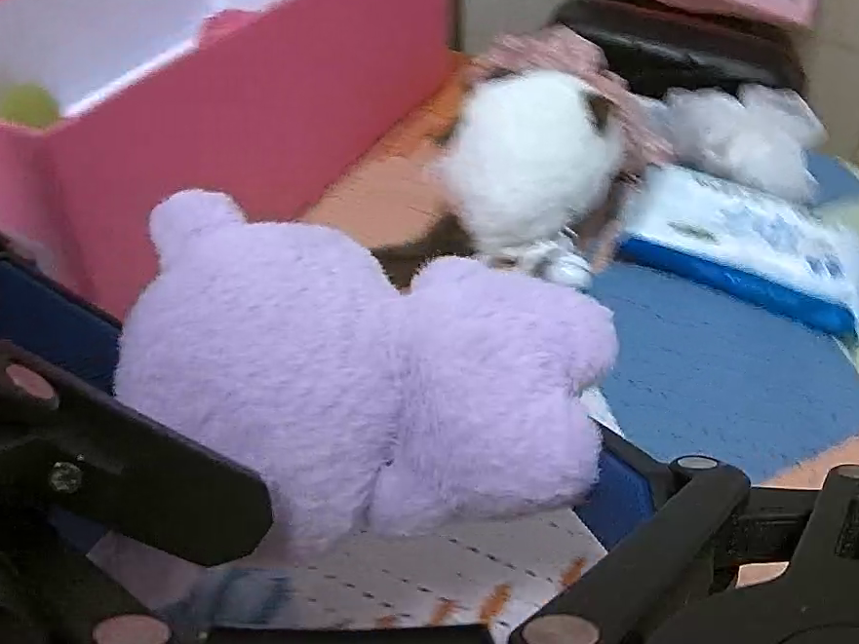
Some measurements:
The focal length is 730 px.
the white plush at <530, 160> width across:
7.9 cm.
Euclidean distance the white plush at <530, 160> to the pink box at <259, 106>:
11.5 cm.
